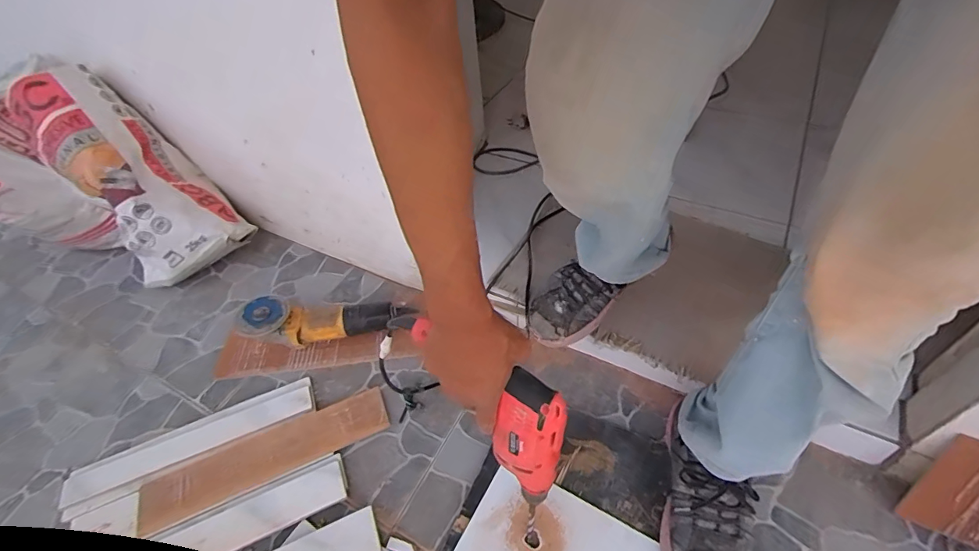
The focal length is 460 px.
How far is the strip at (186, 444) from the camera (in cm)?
77.7
